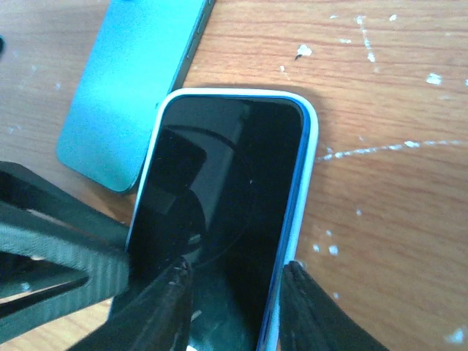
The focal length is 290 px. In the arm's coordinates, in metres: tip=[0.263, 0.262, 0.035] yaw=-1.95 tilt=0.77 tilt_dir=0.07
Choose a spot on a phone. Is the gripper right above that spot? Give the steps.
Phone: at (221, 197)
Going straight down, the gripper lands at: (249, 267)
Offset right in the picture: about -0.011 m
Offset up in the picture: about 0.028 m
Picture right, in the arm's axes = (cos(yaw), sin(yaw)) = (cos(-1.95), sin(-1.95)) = (-0.370, -0.929)
Picture up, in the arm's axes = (-sin(yaw), cos(yaw)) = (0.929, -0.370)
Move = offset right * picture right + offset up * picture up = -0.011 * (-0.370, -0.929) + 0.028 * (0.929, -0.370) = (0.030, 0.000) m
New position = tip + move = (0.263, 0.262) + (0.030, 0.000) = (0.293, 0.262) m
Length of the move = sqrt(0.030^2 + 0.000^2) = 0.030 m
Lined up (within 0.02 m)? 0.030 >= 0.02, so no
